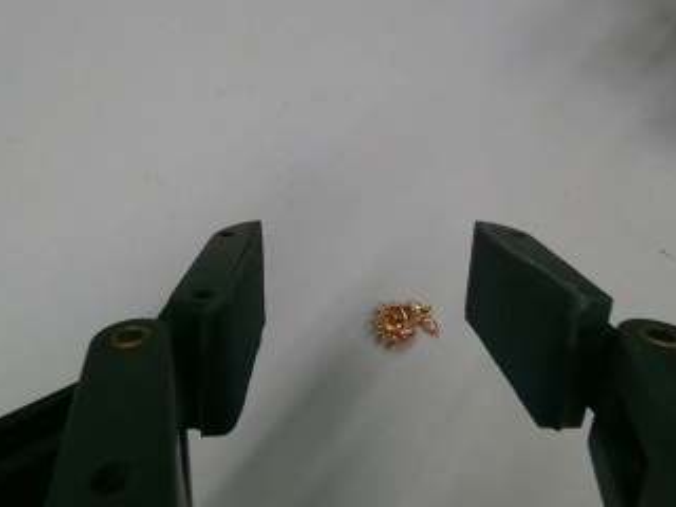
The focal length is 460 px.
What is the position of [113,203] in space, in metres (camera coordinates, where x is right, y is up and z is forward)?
(-0.077, 0.017, 0.156)

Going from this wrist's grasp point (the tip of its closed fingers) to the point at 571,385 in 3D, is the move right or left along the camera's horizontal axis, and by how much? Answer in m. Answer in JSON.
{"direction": "right", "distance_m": 0.030}

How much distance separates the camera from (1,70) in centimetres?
17.9

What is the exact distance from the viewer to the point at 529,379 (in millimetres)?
86

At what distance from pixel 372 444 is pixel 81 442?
92mm

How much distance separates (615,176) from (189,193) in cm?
17.4

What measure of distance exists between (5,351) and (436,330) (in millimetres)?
127

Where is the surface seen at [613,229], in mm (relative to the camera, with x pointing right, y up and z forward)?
(108, 10, 179)

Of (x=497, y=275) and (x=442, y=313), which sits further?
(x=442, y=313)

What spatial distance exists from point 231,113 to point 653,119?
19.6 cm

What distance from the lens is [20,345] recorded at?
0.426ft

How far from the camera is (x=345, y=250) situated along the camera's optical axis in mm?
158

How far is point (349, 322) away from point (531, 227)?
8.2cm

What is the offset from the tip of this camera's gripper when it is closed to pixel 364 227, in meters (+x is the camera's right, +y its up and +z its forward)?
(0.000, 0.017, 0.050)

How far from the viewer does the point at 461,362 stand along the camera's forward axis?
0.14 m

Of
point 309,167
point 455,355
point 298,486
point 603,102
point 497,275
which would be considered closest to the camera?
point 497,275

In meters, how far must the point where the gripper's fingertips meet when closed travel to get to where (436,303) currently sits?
0.05

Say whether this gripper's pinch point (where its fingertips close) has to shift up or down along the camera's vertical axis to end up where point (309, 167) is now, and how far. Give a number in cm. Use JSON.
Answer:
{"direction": "up", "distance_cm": 4.0}

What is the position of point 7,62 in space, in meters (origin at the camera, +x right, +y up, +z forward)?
(-0.132, 0.076, 0.181)

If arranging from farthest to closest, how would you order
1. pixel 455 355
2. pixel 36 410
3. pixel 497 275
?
pixel 455 355
pixel 497 275
pixel 36 410

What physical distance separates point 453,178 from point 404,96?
47mm

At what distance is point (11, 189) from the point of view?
0.15 metres

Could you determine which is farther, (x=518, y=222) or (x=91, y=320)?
(x=518, y=222)

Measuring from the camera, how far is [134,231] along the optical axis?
152 mm

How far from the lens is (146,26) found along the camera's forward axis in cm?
20.1

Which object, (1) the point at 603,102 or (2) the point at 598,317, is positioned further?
(1) the point at 603,102

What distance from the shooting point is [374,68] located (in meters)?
0.21
